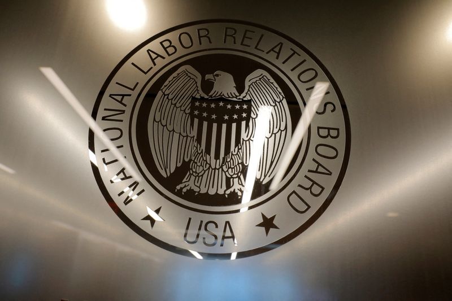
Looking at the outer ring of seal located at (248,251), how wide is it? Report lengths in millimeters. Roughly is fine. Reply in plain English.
My estimate is 488 mm.

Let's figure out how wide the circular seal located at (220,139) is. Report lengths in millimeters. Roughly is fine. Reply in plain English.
513 mm or so.

